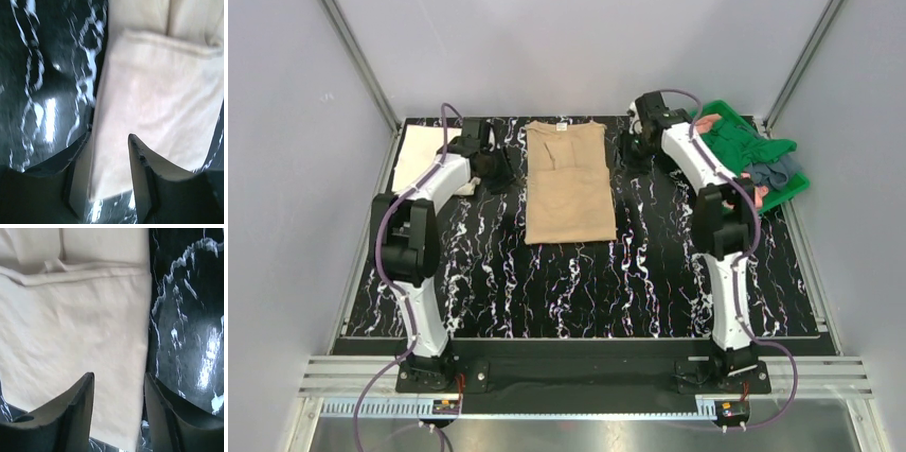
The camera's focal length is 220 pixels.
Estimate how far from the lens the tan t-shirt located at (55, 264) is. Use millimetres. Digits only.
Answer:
208
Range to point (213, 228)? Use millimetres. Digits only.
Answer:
163
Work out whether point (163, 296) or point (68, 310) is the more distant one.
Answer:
point (68, 310)
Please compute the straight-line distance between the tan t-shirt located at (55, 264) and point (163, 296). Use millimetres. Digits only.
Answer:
105
